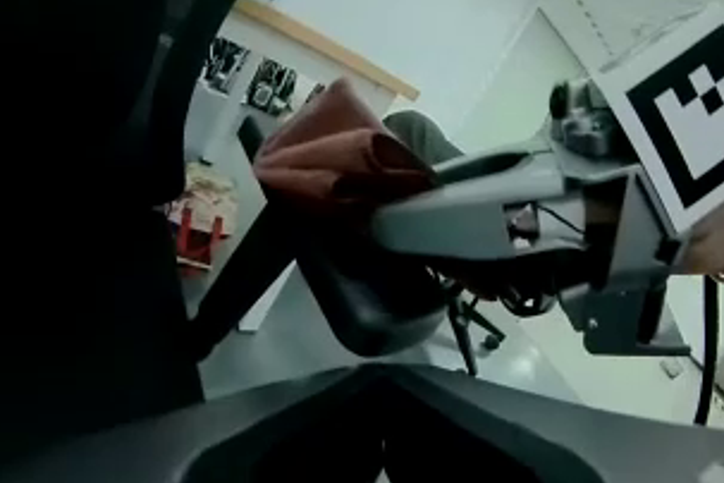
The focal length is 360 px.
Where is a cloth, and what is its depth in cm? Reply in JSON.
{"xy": [338, 161], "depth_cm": 17.5}
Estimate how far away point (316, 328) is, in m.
1.048
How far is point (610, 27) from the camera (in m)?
3.522
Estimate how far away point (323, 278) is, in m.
0.172
